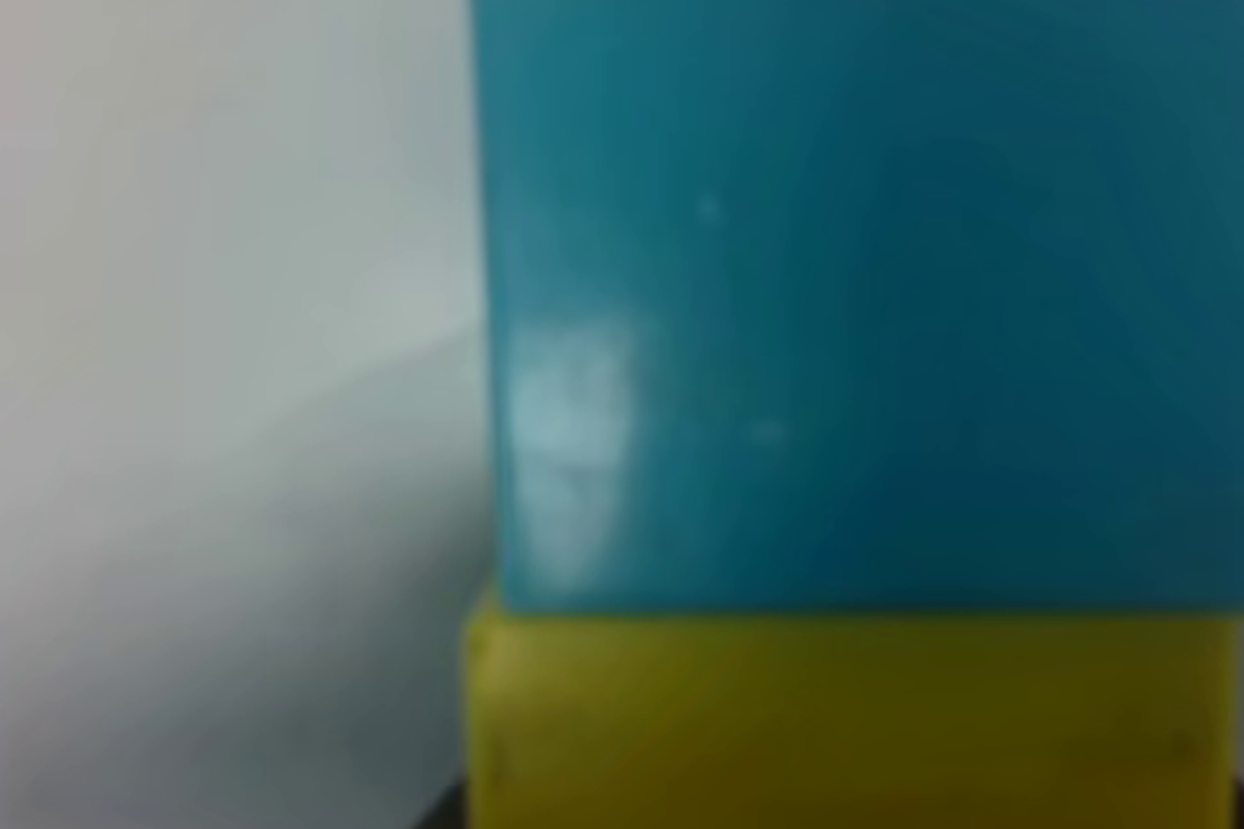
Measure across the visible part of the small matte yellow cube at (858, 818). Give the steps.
True size: about 4.4 cm
Edges: (469, 818), (1229, 818)
Size in the image = 1229 - 469 = 760 px
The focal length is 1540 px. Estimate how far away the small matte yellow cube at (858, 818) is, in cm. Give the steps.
Depth = focal length * true size / size in the image = 1540 * 4.4 / 760 = 8.9 cm
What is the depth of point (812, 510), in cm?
8.5
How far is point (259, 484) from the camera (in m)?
0.121
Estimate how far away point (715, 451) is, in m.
0.085
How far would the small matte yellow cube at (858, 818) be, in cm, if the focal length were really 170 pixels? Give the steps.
Depth = focal length * true size / size in the image = 170 * 4.4 / 760 = 1.0 cm
